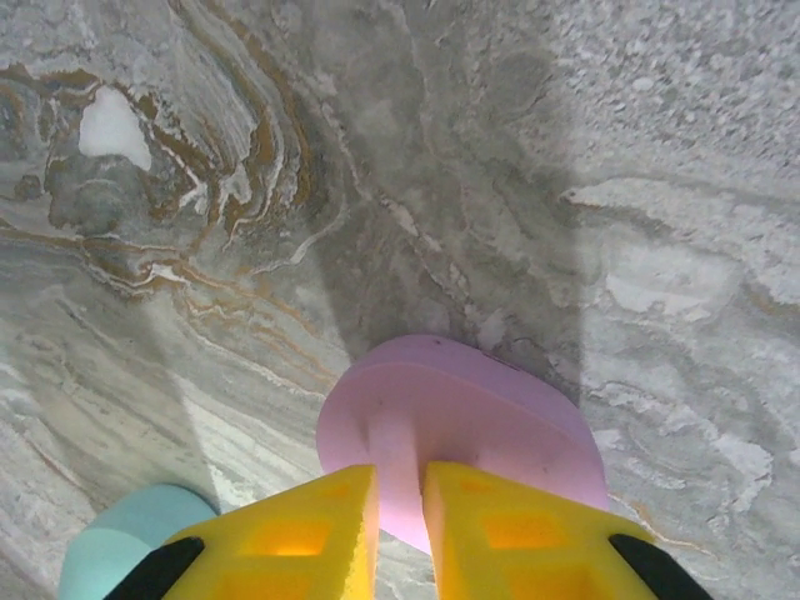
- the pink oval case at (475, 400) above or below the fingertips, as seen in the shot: above
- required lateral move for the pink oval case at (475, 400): right
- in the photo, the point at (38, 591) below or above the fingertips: below
